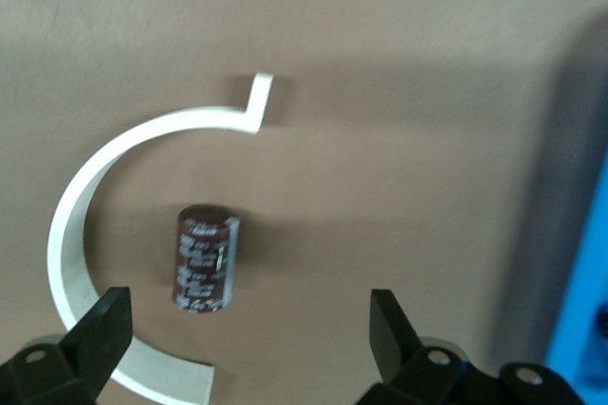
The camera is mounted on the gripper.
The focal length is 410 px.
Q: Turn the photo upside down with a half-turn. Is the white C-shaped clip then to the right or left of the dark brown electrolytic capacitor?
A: Right.
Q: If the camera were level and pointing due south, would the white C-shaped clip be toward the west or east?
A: East.
